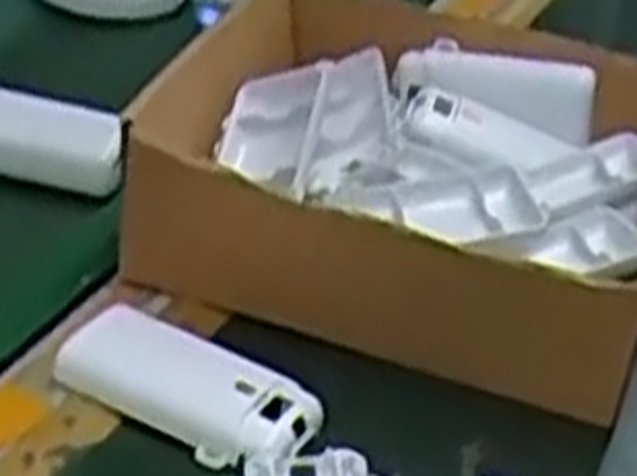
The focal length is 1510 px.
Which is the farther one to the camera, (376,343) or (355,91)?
(355,91)

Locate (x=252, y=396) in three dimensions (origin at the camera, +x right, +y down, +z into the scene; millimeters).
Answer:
(-24, 57, 546)

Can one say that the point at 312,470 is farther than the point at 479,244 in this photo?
No

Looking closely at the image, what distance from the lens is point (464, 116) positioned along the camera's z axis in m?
0.689

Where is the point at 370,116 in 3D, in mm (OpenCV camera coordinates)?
(23, -54, 670)

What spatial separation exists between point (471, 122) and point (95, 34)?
31.9cm

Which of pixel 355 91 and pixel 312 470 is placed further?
pixel 355 91

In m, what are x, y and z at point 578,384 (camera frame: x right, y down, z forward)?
(0.099, 0.056, 0.569)

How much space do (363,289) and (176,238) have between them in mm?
78

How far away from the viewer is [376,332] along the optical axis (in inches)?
23.23

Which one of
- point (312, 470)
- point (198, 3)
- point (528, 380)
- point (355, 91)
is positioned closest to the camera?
point (312, 470)

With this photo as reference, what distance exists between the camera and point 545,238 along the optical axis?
0.612 metres

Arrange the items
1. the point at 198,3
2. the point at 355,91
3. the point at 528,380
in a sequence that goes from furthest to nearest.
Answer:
the point at 198,3
the point at 355,91
the point at 528,380

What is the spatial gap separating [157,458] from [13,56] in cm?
47.4

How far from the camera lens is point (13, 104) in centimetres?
71.4

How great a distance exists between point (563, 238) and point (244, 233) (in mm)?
136

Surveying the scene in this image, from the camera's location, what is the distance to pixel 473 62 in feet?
2.348

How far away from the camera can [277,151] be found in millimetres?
643

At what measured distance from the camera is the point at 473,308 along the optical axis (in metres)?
0.563

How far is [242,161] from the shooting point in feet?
2.139

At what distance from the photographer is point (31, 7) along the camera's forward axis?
93.3 centimetres

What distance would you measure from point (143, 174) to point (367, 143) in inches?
4.44

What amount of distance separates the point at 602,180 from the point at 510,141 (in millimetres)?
55
